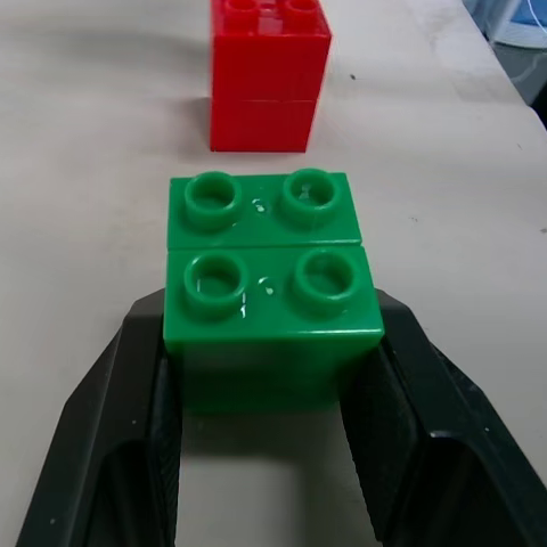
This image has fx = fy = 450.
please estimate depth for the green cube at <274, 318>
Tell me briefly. Looks like 7.1 cm.
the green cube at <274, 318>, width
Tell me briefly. Around 3.4 cm, I'd say.
